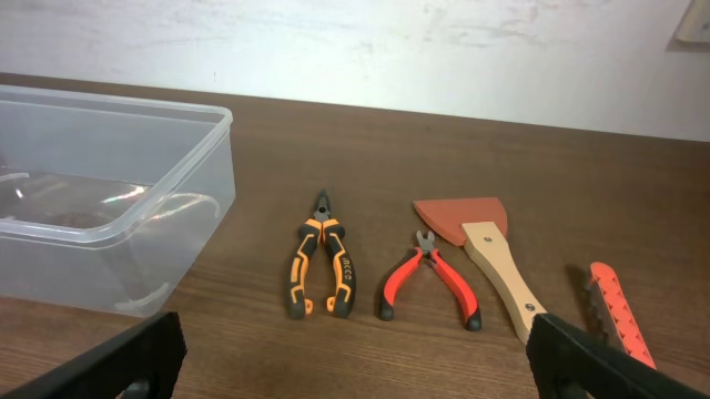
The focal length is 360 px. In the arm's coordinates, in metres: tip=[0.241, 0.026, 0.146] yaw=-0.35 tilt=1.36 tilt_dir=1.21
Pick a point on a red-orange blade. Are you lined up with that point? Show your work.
Red-orange blade: pixel (445, 214)
Going straight down, the gripper lands: below the image
Gap right in the image ~ 0.102 m
Gap up in the image ~ 0.234 m
Image right, in the arm's axes = (cos(yaw), sin(yaw)) = (cos(-0.35), sin(-0.35)) = (0.939, -0.343)
Image up, in the arm's axes = (-sin(yaw), cos(yaw)) = (0.343, 0.939)
Move = gap right * image right + gap up * image up = 0.102 * (0.939, -0.343) + 0.234 * (0.343, 0.939) = (0.176, 0.185) m
Goal = tip + move = (0.241, 0.026) + (0.176, 0.185) = (0.417, 0.211) m
Distance to move = sqrt(0.176**2 + 0.185**2) = 0.255 m
Lined up (within 0.02 m)? 0.255 >= 0.02, so no
